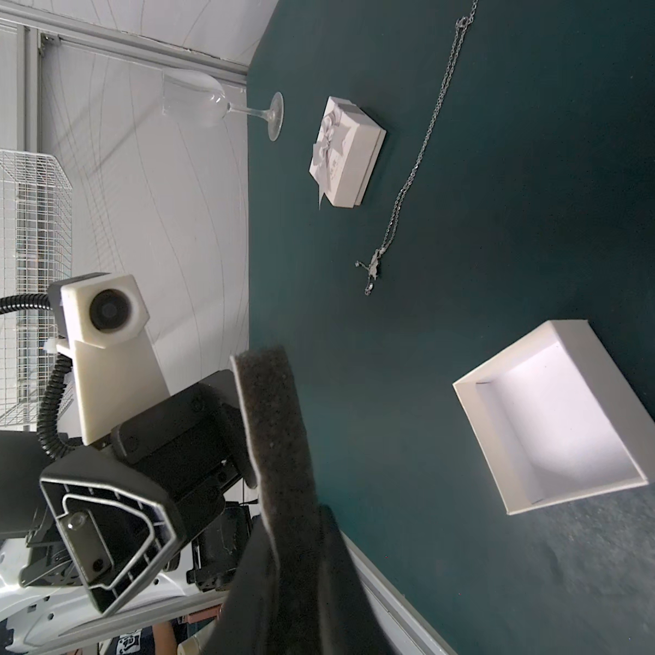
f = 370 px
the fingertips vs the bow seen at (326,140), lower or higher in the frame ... lower
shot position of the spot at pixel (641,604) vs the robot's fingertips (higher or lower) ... lower
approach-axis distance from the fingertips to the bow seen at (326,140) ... 0.344 m
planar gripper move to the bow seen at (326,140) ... right by 0.036 m, then up by 0.074 m
